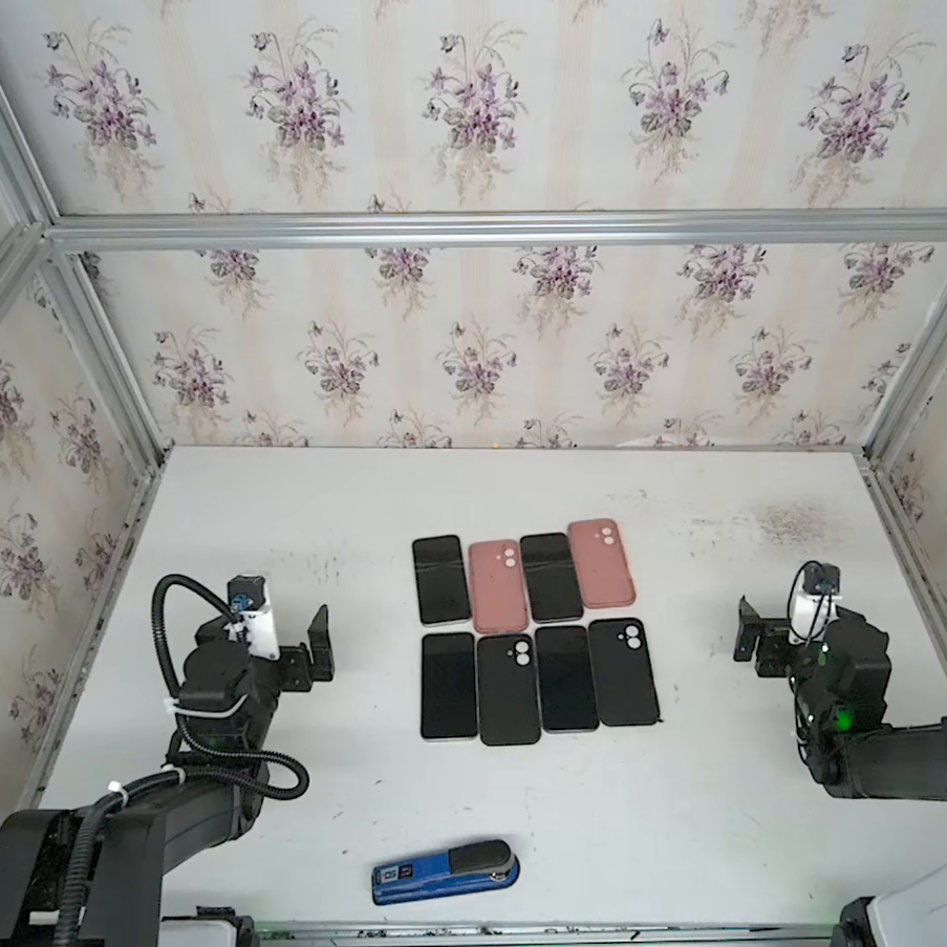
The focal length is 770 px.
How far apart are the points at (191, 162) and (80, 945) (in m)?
0.895
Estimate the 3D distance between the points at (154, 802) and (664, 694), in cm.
61.8
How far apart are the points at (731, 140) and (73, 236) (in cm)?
82.7
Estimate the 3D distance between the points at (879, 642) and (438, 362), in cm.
73.4
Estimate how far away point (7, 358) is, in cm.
90.5
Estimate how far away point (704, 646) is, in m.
1.007
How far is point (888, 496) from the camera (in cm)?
125.6
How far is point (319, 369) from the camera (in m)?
1.190
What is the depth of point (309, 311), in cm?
112.4
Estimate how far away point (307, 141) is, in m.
0.951
